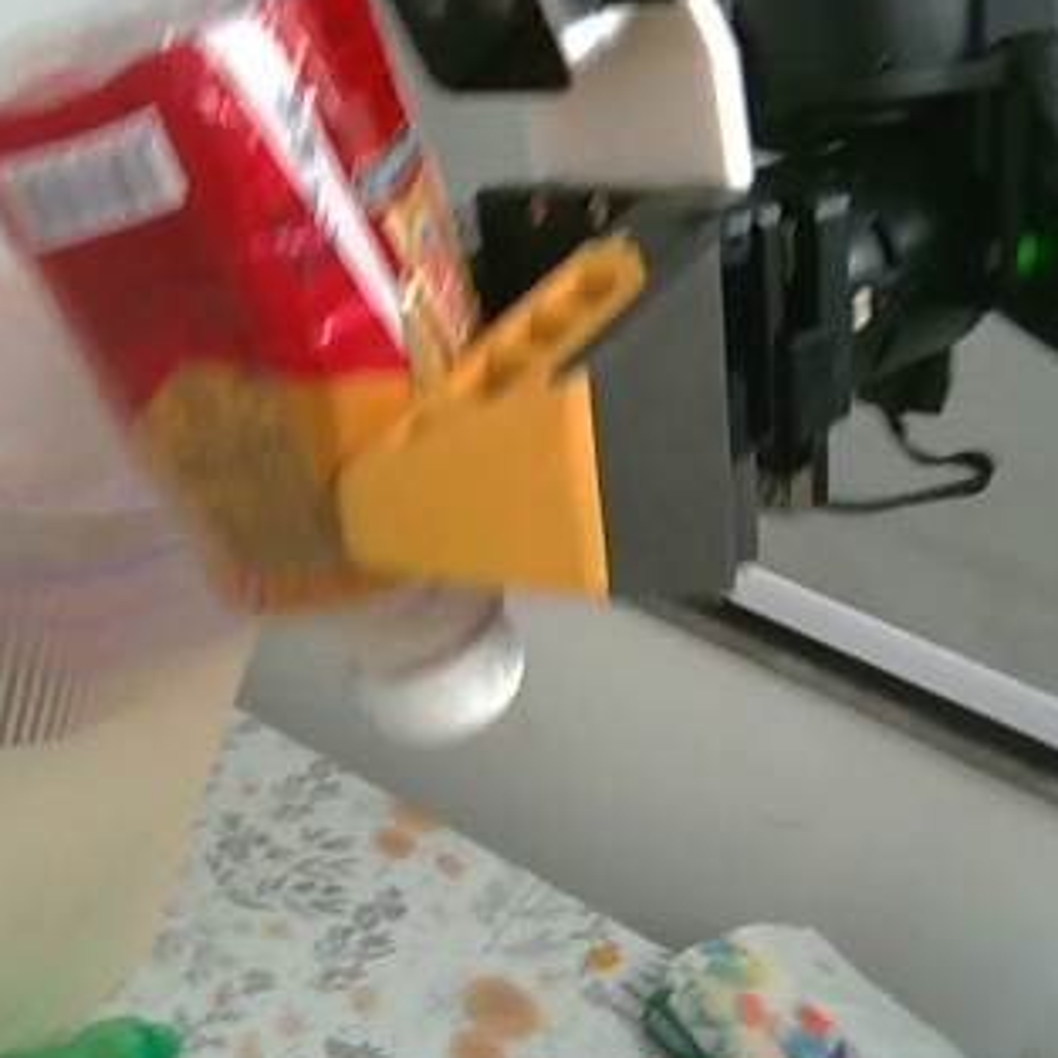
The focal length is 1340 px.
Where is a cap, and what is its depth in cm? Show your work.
Pixel: (444, 701)
Edges: (374, 720), (523, 655)
Apparent span = sqrt((523 - 374)^2 + (720 - 655)^2) = 163 px
True span: about 2.9 cm
Distance = focal length * true span / apparent span = 1340 * 2.9 / 163 = 23.8 cm
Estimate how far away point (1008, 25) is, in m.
0.291
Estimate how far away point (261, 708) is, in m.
1.084
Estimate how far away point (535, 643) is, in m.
0.972
